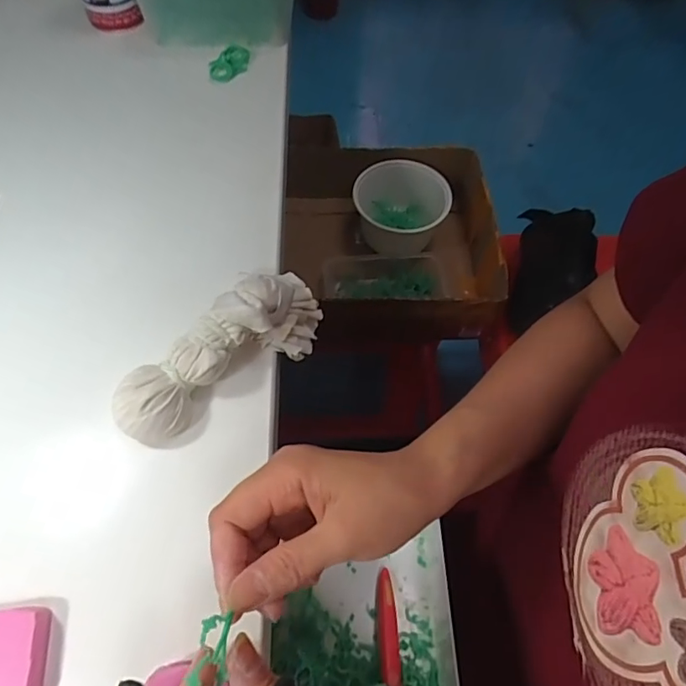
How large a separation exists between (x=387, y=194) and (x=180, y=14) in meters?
0.355

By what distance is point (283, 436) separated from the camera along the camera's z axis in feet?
3.090

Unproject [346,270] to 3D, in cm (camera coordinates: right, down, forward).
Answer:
(0.5, -10.5, 74.0)

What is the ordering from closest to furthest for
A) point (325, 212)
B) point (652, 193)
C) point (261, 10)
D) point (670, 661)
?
1. point (670, 661)
2. point (652, 193)
3. point (261, 10)
4. point (325, 212)

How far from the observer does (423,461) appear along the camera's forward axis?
25.8 cm

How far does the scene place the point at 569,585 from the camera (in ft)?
0.840

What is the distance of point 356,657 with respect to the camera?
1.269 feet

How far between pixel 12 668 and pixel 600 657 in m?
0.295

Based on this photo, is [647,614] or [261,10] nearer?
[647,614]

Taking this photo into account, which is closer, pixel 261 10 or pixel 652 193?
pixel 652 193

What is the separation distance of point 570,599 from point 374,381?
75.3 centimetres

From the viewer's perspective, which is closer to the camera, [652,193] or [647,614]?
[647,614]

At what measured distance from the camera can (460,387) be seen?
1045 millimetres

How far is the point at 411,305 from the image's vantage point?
620 mm

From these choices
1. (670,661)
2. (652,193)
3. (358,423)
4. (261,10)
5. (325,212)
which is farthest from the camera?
(358,423)

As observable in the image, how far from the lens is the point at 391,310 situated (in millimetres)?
619

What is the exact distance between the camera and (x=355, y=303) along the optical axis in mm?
608

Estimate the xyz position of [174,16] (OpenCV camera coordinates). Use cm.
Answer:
(-18.6, -35.9, 56.1)

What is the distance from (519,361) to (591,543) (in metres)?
0.120

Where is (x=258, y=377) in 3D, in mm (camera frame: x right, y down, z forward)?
(-62, 26, 377)

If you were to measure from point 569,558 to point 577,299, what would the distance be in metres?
0.183

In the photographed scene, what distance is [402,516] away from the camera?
24.1cm

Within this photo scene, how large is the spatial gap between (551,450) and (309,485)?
0.159 metres
